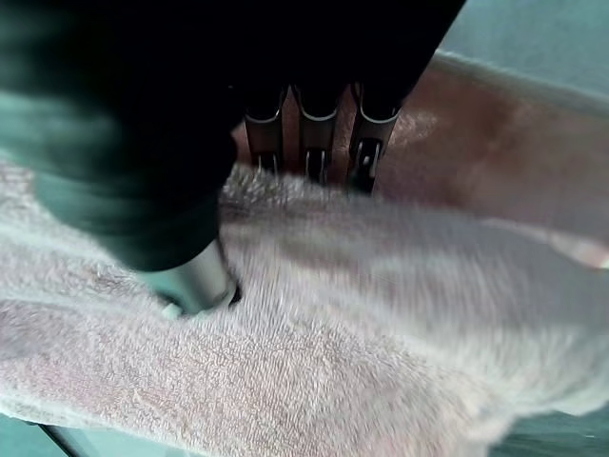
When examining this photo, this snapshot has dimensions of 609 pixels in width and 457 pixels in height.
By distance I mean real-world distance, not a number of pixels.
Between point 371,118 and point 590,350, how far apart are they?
0.429ft

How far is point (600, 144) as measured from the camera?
14.0 cm

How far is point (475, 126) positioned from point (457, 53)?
1.35 inches

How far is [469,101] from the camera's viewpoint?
0.141 m

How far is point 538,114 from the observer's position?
0.161 meters

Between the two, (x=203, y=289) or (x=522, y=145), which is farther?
(x=522, y=145)

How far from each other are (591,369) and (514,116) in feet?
0.383

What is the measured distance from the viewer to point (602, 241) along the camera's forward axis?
0.145 metres

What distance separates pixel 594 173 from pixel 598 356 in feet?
0.302

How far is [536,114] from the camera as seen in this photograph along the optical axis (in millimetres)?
159

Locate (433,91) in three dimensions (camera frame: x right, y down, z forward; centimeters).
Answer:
(6.6, -7.0, 14.0)

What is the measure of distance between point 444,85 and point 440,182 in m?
0.044

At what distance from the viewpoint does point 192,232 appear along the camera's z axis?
3.01 inches

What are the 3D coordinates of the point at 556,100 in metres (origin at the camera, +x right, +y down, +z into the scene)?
(0.124, -0.066, 0.139)

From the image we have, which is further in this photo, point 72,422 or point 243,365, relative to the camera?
point 72,422

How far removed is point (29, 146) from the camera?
46 mm

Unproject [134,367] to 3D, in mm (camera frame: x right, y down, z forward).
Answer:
(-67, 53, 129)

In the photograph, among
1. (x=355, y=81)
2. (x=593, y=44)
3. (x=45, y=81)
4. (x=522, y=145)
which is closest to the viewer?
(x=45, y=81)

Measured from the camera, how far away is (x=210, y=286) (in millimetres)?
105

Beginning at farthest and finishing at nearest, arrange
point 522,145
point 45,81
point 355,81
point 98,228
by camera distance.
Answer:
point 522,145 → point 355,81 → point 98,228 → point 45,81

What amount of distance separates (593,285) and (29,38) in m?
0.179

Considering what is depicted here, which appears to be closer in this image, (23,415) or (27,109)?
(27,109)

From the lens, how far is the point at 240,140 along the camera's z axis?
11.3 cm
